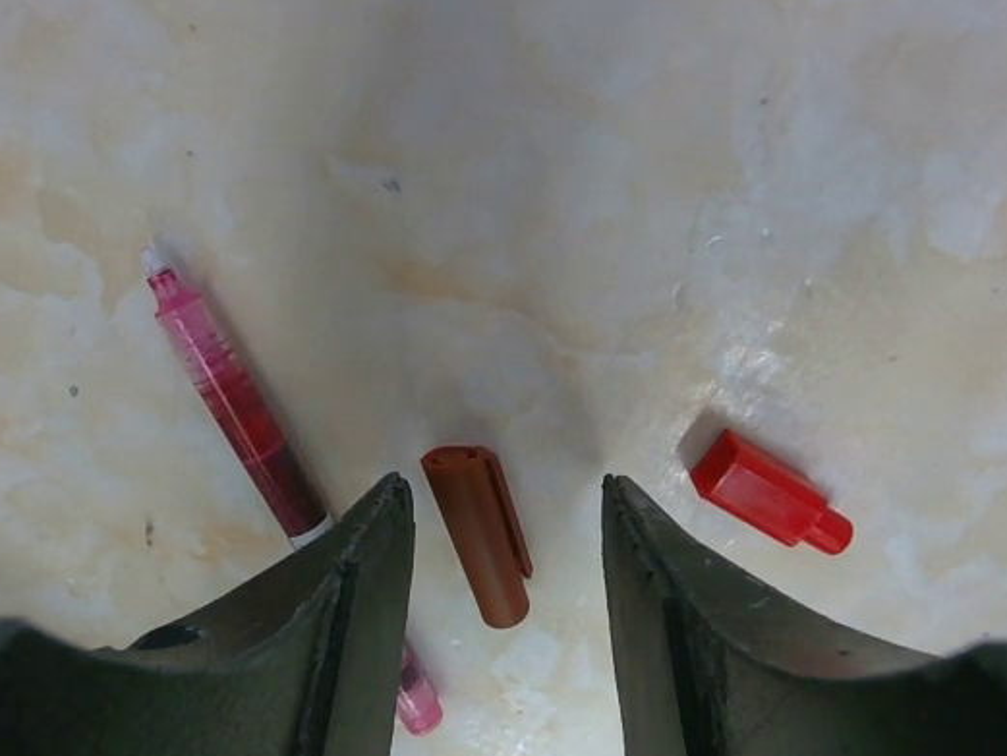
**right or left: where does the bright red cap at pixel (770, 492) have to go to get to the translucent dark-red barrel?**
left

**Does the dark-red pen cap at pixel (478, 536) need to move down or up in the image so that it reaches the translucent dark-red barrel?**
up

**quick one: does the dark-red pen cap at pixel (478, 536) move right or left to get to the bright red cap at pixel (770, 492)?**
right

**If the fingers spread to 1.1 inches, is the dark-red pen cap at pixel (478, 536) too wide for them?**
no

**is the bright red cap at pixel (770, 492) narrow enough for a gripper opening of 1.1 inches?**
yes

